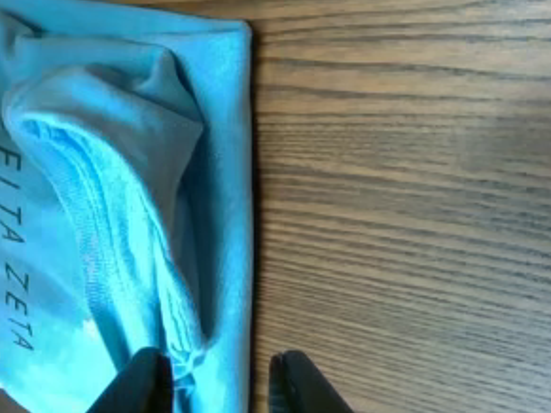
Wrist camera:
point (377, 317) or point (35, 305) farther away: point (35, 305)
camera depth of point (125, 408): 7.3 centimeters
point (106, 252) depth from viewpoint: 23.4 centimeters
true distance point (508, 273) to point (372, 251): 4.4 centimeters
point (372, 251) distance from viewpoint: 22.0 centimeters
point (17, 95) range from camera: 21.8 centimeters
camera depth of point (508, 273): 19.8 centimeters
